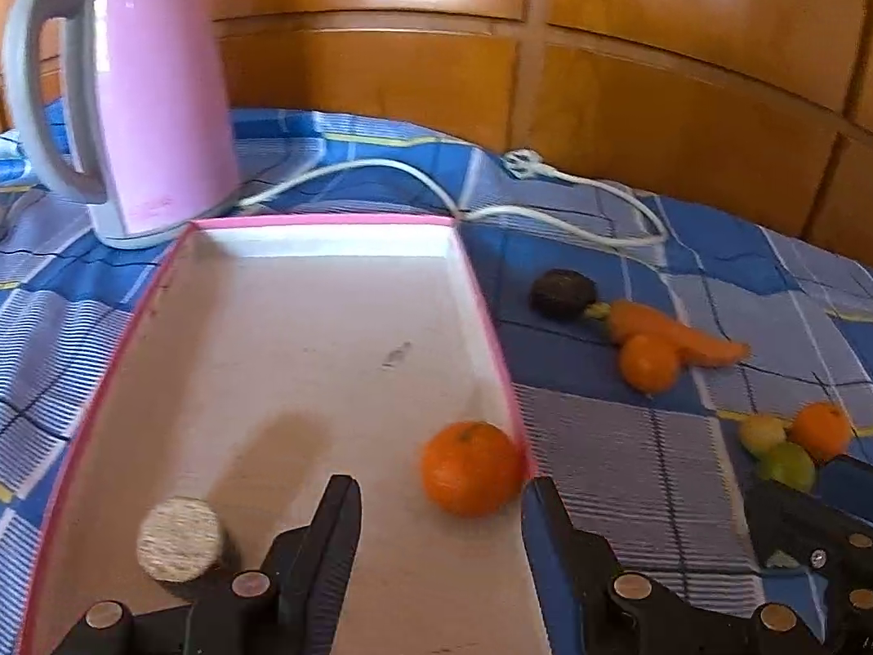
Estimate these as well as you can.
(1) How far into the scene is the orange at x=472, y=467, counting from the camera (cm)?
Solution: 18.3 cm
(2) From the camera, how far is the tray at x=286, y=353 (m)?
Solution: 0.265 m
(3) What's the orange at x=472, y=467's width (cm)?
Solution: 3.9 cm
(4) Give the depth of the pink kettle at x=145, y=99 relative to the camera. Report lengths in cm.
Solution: 28.1 cm
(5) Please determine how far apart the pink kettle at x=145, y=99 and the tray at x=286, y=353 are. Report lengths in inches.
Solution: 8.8 in
